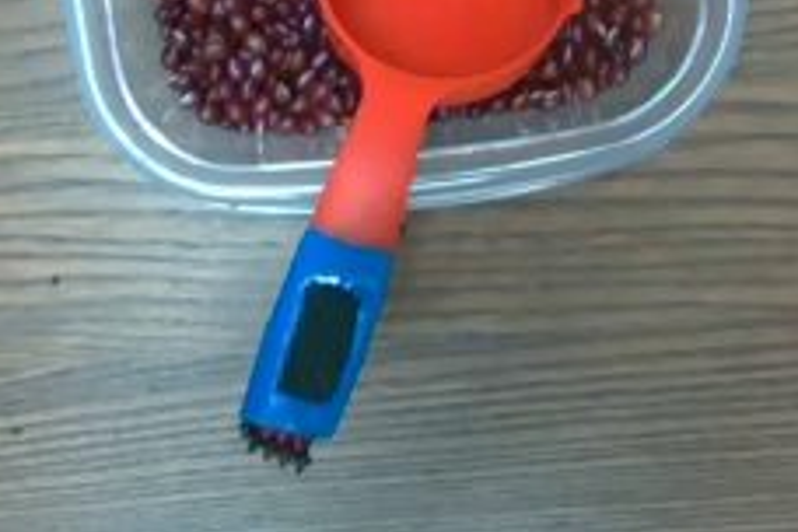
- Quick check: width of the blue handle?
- 0.9 in
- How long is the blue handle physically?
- 1.7 in
